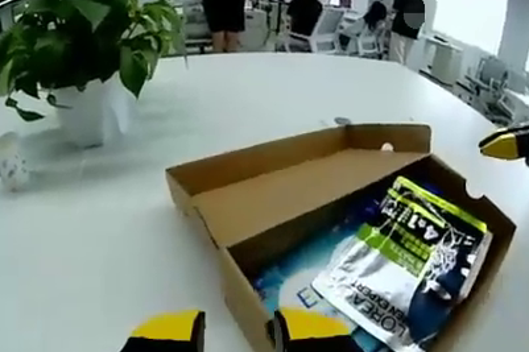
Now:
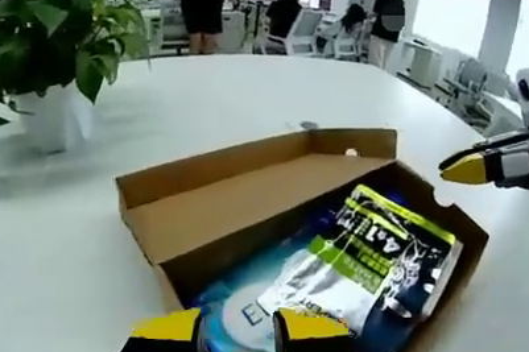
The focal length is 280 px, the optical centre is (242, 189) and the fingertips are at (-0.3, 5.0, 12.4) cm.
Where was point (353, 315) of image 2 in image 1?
[400, 296]
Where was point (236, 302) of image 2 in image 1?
[291, 287]
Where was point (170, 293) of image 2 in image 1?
[238, 276]
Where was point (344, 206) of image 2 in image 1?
[387, 196]
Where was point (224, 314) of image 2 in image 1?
[280, 298]
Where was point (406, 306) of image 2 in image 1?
[447, 288]
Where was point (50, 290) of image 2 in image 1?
[95, 281]
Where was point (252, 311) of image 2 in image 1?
[307, 295]
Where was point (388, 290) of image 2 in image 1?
[430, 273]
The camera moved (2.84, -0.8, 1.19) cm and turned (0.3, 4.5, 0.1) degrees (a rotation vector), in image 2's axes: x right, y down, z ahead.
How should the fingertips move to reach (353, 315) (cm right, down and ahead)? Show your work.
Same point in image 1: (400, 296)
Lens distortion: too large to triangulate
Estimated depth ≈ 19.0 cm
Right of the camera ≈ 8.7 cm
Down from the camera ≈ 9.8 cm
Offset = (right, down, depth) - fingertips = (8.7, 9.8, 19.0) - (-0.3, 5.0, 12.4) = (9.0, 4.8, 6.6) cm
Is that point where the fingertips would close? no
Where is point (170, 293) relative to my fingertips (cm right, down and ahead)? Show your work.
Same point in image 1: (238, 276)
Lens distortion: too large to triangulate
Estimated depth ≈ 16.3 cm
Right of the camera ≈ -4.5 cm
Down from the camera ≈ 6.5 cm
Offset = (right, down, depth) - fingertips = (-4.5, 6.5, 16.3) - (-0.3, 5.0, 12.4) = (-4.2, 1.5, 3.9) cm
Is that point where the fingertips would close? no
